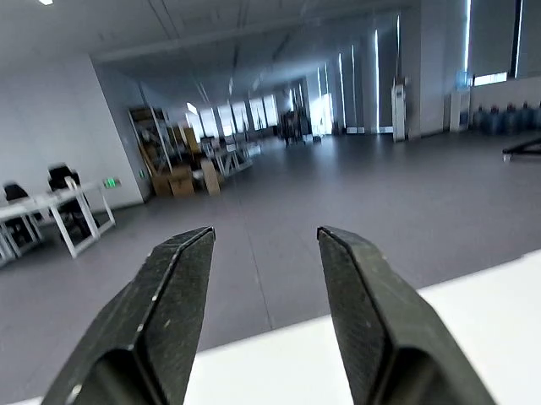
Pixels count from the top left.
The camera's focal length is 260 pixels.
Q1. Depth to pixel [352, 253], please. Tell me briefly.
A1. It's about 71 millimeters away.

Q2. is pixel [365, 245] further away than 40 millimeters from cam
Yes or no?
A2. yes

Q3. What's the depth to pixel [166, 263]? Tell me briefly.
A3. Close to 70 millimeters.

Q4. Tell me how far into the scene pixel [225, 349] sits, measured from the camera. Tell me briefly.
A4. Approximately 439 millimeters.

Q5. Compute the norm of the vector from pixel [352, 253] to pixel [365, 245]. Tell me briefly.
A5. Straight line: 6 millimeters.

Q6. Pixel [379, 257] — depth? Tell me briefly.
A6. Around 70 millimeters.

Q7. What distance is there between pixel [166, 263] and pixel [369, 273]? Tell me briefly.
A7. I'd say 53 millimeters.

